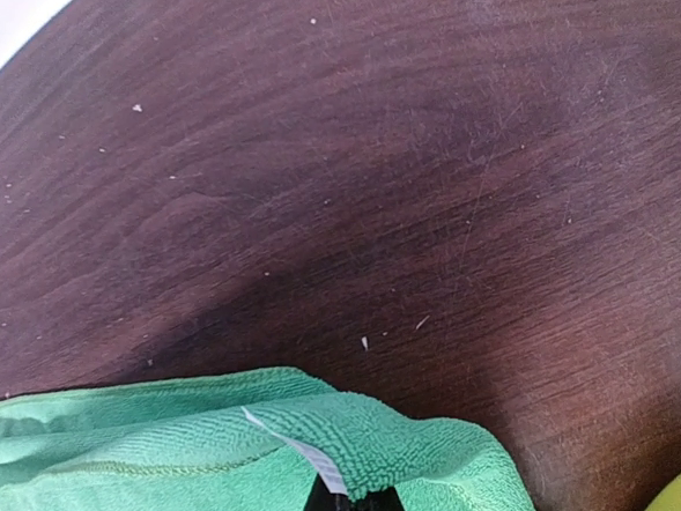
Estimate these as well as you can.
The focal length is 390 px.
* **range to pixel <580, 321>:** 13 cm
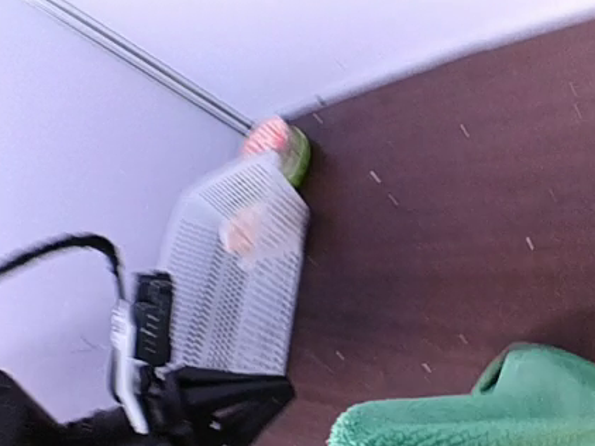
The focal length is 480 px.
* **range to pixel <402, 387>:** 46 cm
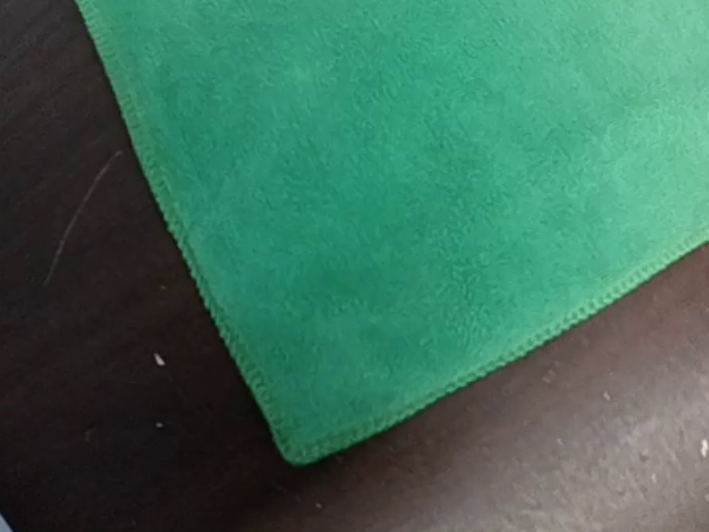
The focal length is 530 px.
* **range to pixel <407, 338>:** 16 cm
